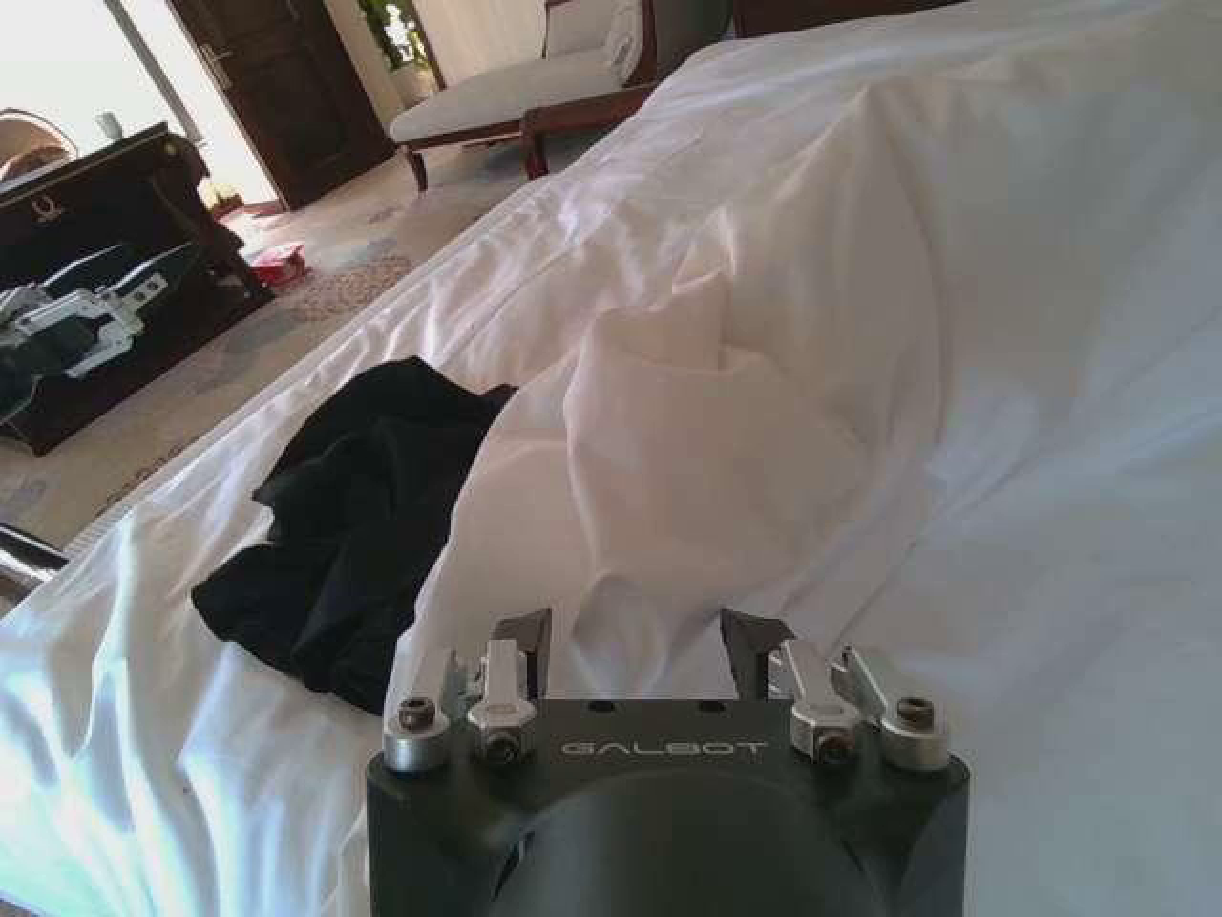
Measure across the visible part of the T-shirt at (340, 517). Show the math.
Actual size ~ 27.4 cm
Edges: (278, 671), (405, 360)
Size in the image = sqrt((405 - 278)**2 + (671 - 360)**2) = 336 px
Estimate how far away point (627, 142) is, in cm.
131.1
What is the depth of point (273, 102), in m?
4.528
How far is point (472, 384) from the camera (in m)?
0.779
